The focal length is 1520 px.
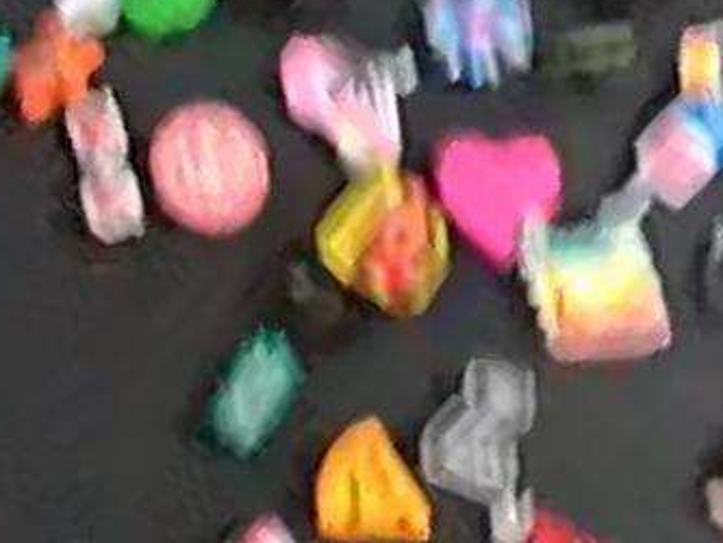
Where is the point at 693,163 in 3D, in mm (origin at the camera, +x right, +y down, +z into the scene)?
(75, -24, 356)

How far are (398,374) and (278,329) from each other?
28 mm

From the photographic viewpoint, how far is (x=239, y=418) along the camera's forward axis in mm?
333

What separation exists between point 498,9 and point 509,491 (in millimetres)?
114

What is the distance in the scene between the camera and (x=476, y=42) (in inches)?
14.26

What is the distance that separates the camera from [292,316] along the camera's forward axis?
1.123 ft

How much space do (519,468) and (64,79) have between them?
0.459 ft

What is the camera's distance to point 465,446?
33.3cm

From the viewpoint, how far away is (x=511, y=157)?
0.353m

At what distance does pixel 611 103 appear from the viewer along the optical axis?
1.180ft

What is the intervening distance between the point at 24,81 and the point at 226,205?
60 mm

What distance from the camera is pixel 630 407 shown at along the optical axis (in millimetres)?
341

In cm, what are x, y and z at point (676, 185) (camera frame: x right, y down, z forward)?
(7.0, -1.9, 35.5)

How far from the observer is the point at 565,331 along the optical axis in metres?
0.344

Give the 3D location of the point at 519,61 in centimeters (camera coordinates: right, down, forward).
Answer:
(3.6, -4.9, 36.1)

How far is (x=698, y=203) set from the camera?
1.162 feet
